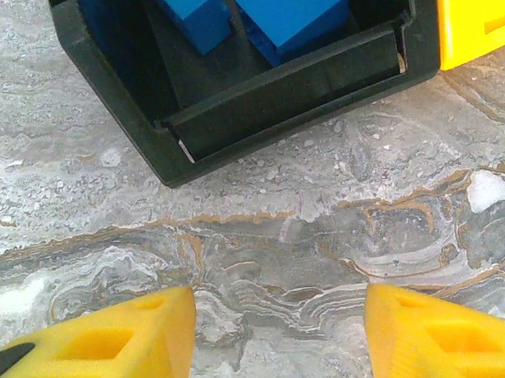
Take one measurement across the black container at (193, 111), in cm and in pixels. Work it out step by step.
True size ~ 13.0 cm
Opposite edges: (75, 64), (439, 64)
Size in pixels = 439 - 75 = 364 px
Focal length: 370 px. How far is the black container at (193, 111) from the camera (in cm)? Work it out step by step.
Depth = focal length * true size / size in pixels = 370 * 13.0 / 364 = 13.2 cm
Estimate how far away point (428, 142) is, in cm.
16.9
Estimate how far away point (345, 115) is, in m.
0.177
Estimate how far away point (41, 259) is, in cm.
17.9
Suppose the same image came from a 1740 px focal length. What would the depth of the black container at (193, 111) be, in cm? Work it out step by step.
Depth = focal length * true size / size in pixels = 1740 * 13.0 / 364 = 62.1 cm
